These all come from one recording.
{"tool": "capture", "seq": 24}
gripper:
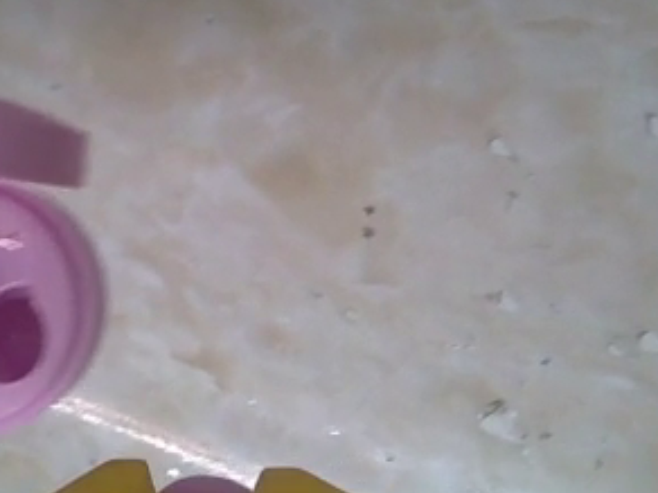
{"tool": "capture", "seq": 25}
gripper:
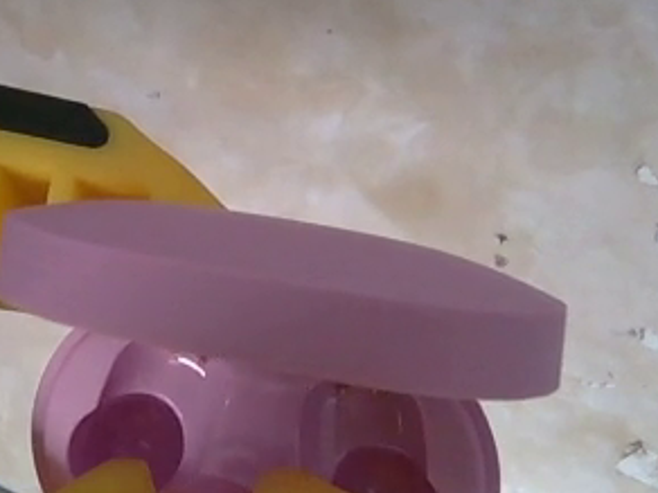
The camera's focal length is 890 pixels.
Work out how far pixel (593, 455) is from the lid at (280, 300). Roughly 27.0 centimeters.
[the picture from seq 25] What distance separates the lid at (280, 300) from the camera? About 7.8 centimeters from the camera.
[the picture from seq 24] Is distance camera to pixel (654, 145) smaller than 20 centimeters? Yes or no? no
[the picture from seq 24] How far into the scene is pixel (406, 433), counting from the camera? About 33.6 centimeters.
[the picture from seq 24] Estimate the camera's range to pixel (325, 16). Estimated at 33.2 centimeters.
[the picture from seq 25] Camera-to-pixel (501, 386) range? Approximately 8.2 centimeters.
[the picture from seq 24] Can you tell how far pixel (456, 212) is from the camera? Roughly 32.7 centimeters.
